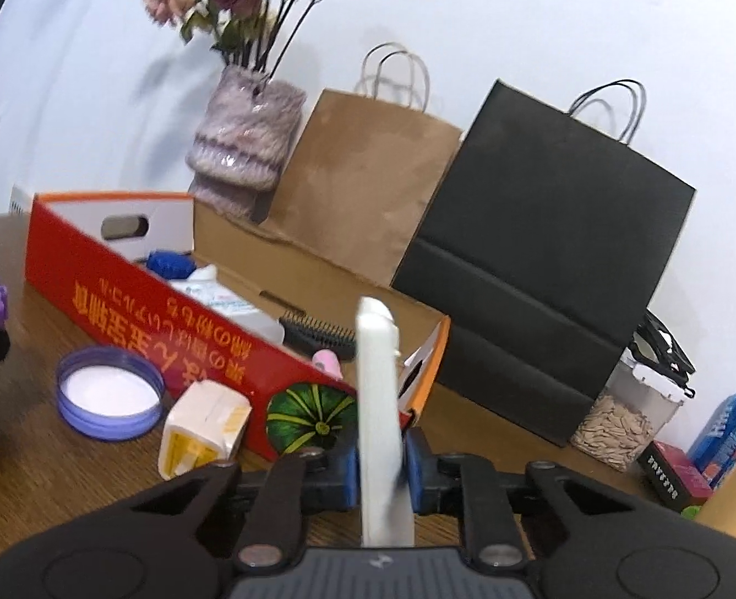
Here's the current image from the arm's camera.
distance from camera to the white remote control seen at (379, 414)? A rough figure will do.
0.11 m
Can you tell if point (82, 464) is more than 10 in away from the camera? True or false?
False
